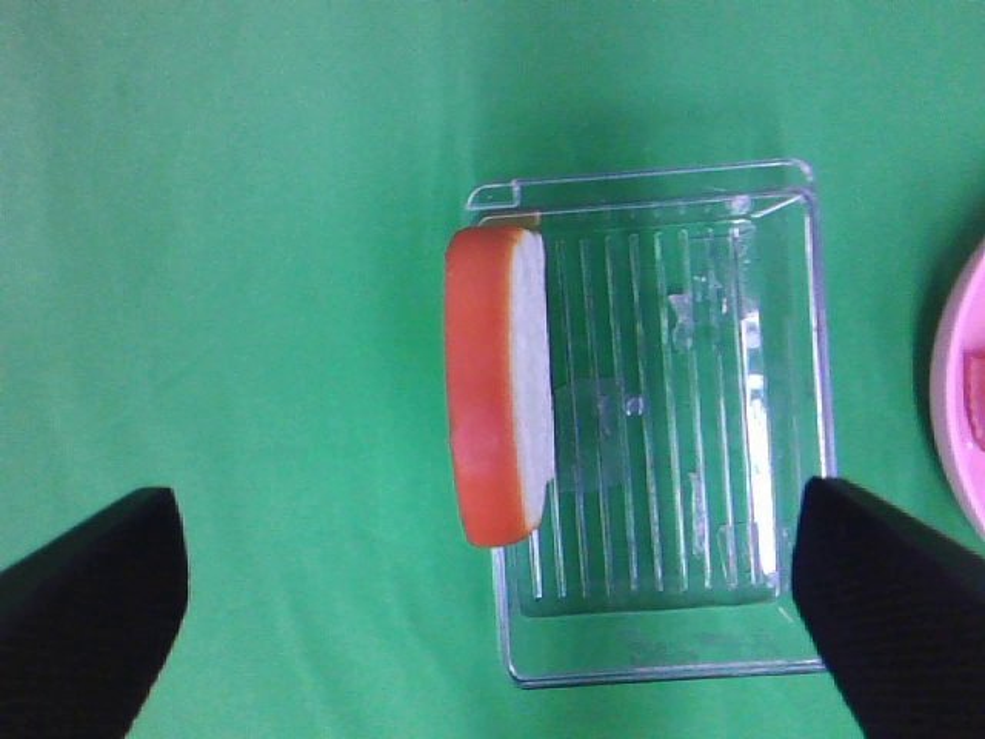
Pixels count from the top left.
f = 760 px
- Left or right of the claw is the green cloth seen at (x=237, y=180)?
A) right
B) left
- B
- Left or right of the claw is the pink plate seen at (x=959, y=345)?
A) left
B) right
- B
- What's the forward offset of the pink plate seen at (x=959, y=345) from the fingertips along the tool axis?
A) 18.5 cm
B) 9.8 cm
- A
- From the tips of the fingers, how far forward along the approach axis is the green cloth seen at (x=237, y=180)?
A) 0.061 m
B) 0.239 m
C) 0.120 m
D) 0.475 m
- B
